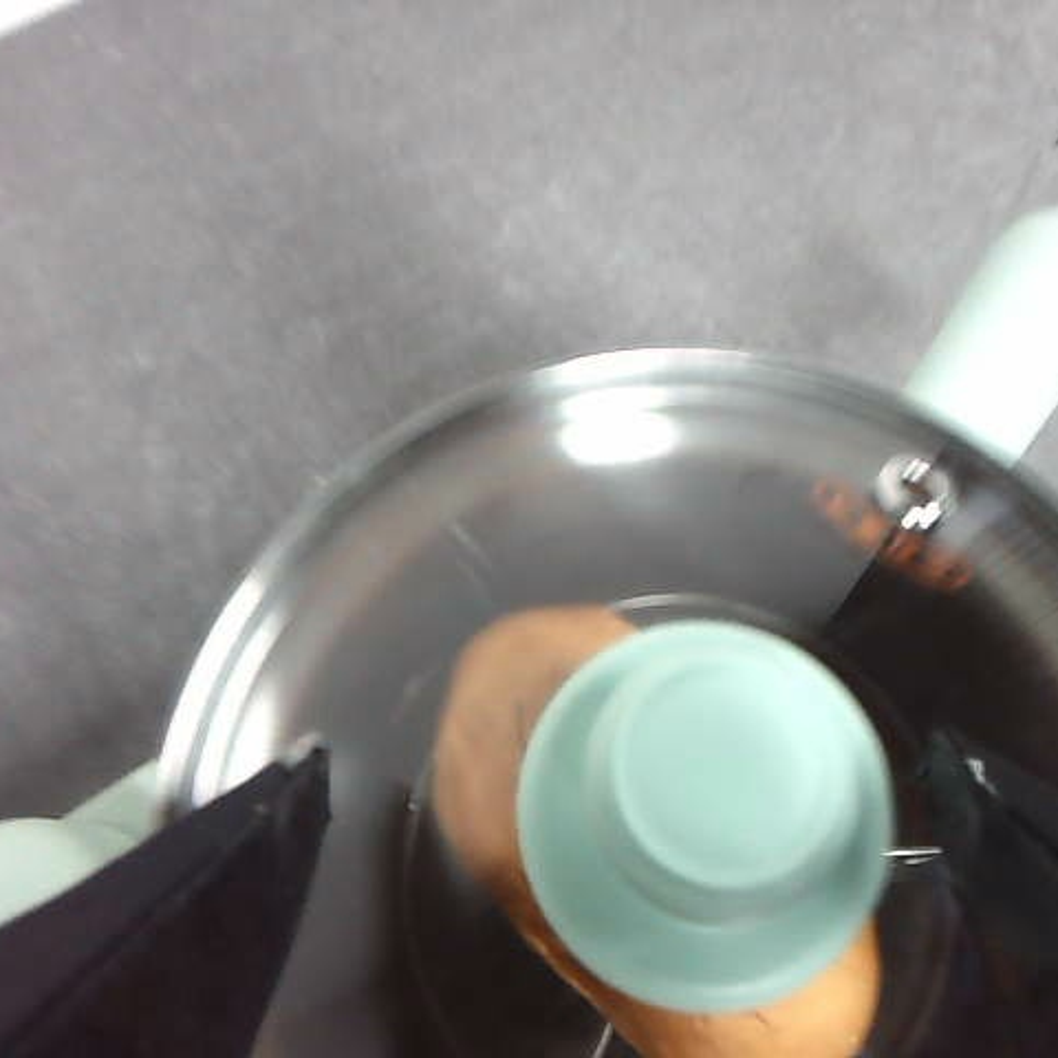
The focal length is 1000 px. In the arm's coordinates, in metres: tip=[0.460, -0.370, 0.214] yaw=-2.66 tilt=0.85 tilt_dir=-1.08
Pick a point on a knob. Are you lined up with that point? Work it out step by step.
Knob: pixel (704, 807)
Going straight down, the gripper lands at: (639, 770)
Gap right in the image ≈ 0.007 m
Gap up in the image ≈ -0.007 m
Image right, in the arm's axes = (cos(yaw), sin(yaw)) = (cos(-2.66), sin(-2.66)) = (-0.886, -0.463)
Image up, in the arm's axes = (-sin(yaw), cos(yaw)) = (0.463, -0.886)
Move = gap right × image right + gap up × image up = 0.007 × (-0.886, -0.463) + (-0.007) × (0.463, -0.886) = (-0.009, 0.003) m
New position = tip + move = (0.460, -0.370) + (-0.009, 0.003) = (0.451, -0.367) m
Length of the move = √((-0.009)² + 0.003²) = 0.009 m
Lined up (within 0.02 m)? 0.009 < 0.02, so yes
